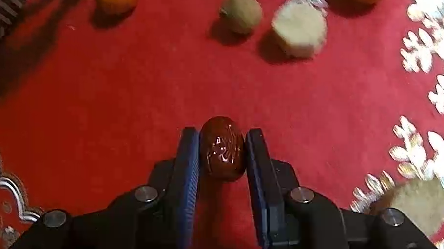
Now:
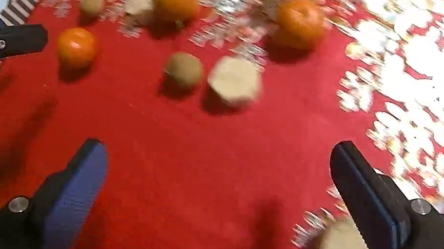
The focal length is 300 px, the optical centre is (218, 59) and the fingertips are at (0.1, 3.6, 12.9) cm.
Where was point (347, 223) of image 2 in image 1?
[411, 188]
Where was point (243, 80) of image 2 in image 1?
[309, 26]
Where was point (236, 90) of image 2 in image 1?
[301, 36]
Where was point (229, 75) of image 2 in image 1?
[294, 19]
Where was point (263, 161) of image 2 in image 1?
[330, 113]
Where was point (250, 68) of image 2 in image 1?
[315, 15]
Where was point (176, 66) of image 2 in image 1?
[235, 6]
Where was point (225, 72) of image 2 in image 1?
[290, 17]
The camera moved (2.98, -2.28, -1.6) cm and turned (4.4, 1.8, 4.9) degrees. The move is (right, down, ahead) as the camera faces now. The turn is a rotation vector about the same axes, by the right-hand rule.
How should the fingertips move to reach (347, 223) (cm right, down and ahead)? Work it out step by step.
In image 1: (411, 188)
Lens distortion: too large to triangulate
Depth ≈ 12.3 cm
Right of the camera ≈ 6.5 cm
Down from the camera ≈ 8.2 cm
Offset = (right, down, depth) − fingertips = (6.5, 8.2, 12.3) − (0.1, 3.6, 12.9) = (6.4, 4.6, -0.6) cm
If I closed now, would that point be between the fingertips? no
